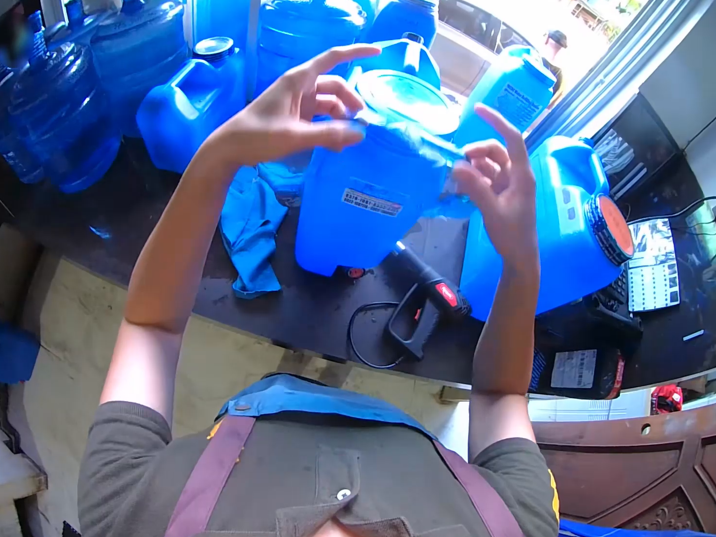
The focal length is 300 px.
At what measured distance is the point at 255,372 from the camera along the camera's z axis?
1.33m

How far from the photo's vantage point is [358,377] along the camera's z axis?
1.42m

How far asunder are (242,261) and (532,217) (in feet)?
1.73

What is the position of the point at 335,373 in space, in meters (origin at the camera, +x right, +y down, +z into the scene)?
(-0.107, 0.509, 1.387)

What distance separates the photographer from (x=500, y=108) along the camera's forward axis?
70.9cm

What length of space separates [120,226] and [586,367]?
58.57 inches

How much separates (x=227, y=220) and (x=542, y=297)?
0.68 metres

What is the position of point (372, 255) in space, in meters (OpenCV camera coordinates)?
(0.027, -0.024, 0.547)

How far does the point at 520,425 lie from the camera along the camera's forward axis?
271 millimetres

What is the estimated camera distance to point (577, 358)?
608mm

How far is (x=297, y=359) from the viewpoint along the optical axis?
1.37 metres

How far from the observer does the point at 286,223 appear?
25.46 inches

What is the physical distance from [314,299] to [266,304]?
10.1cm

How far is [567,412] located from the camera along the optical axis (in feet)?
4.11

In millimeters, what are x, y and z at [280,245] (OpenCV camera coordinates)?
(-168, -51, 634)

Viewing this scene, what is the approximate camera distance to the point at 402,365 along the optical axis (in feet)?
1.96
